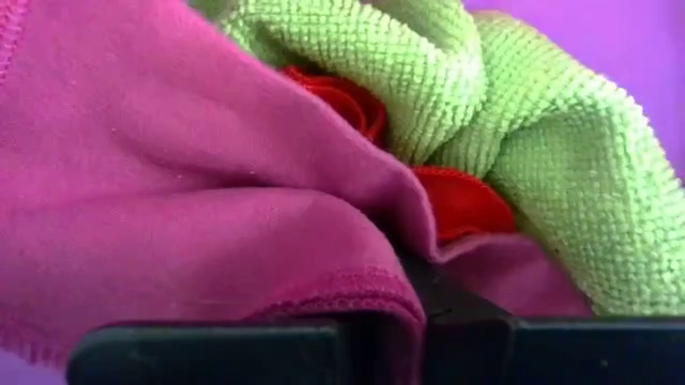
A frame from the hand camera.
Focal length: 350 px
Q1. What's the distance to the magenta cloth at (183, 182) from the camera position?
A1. 105 millimetres

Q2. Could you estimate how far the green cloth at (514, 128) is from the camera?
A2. 101 millimetres

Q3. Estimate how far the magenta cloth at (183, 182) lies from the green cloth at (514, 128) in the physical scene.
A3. 100 millimetres

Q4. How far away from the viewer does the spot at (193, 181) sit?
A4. 105 millimetres

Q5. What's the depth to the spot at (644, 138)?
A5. 91 millimetres

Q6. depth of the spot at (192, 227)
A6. 91 millimetres

